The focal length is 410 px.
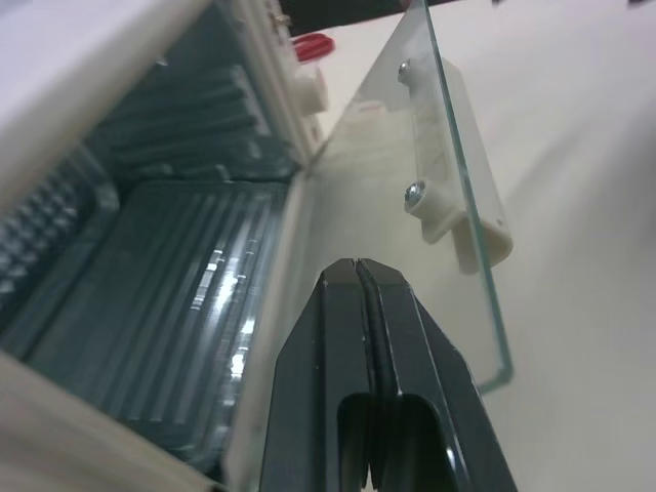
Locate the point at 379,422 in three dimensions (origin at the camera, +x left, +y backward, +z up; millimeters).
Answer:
(-8, -62, -27)

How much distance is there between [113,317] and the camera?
273 mm

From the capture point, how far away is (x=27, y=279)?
28.2 centimetres

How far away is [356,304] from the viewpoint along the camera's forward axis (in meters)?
0.07

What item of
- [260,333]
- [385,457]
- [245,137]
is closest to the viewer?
[385,457]

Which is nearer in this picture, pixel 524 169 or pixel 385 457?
pixel 385 457

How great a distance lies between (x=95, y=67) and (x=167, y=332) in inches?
6.68

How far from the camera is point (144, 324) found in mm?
264

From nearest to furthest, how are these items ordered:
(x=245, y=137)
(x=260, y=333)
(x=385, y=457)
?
(x=385, y=457), (x=260, y=333), (x=245, y=137)

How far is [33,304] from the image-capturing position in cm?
27.8

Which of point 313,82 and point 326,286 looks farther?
point 313,82

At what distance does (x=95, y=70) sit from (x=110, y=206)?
9.47 inches

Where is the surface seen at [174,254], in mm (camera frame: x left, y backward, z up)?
(116, -304, -5)

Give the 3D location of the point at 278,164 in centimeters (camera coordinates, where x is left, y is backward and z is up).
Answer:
(4.1, -33.0, 6.8)

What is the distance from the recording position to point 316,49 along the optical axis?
0.61 m

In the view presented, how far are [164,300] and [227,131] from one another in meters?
0.14

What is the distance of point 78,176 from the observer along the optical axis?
1.067ft

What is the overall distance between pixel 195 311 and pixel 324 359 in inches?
8.63

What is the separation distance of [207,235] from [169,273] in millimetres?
40

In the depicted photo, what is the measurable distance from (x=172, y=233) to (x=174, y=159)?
0.07m

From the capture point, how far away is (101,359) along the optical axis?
251 mm

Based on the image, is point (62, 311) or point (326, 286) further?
point (62, 311)

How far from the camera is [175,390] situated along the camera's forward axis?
0.22 metres
